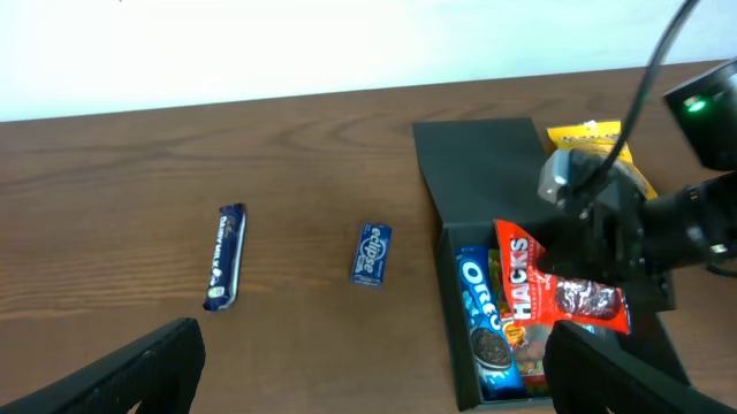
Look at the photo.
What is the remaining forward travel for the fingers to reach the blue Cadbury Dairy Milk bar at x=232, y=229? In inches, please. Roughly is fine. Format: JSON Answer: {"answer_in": 14}
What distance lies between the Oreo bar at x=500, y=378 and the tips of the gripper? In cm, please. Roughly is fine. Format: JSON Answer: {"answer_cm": 32}
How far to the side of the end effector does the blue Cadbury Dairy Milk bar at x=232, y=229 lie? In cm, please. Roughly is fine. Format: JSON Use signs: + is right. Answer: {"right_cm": -18}
